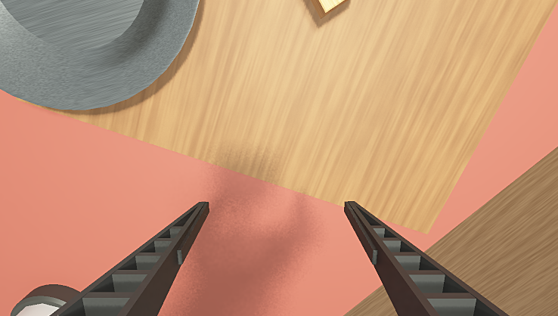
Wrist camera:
Operator: Find the distance between point 223,66 and the camera. Round it.
Robot: Roughly 26 cm.
Operator: is point 86,129 further away than 40 cm from cam
Write 1 for yes and 0 for no.
Robot: 0
Operator: does point 240,63 sit closer to the lens than point 336,263 does
Write 1 for yes and 0 for no.
Robot: 1
Operator: Range to point 406,145? Round it.
Robot: Roughly 29 cm.
Operator: Point 86,129 from point 240,63, distance? Round it.
Robot: Roughly 16 cm.
Operator: How far does the camera sit from point 509,80? Round it.
Robot: Roughly 27 cm.
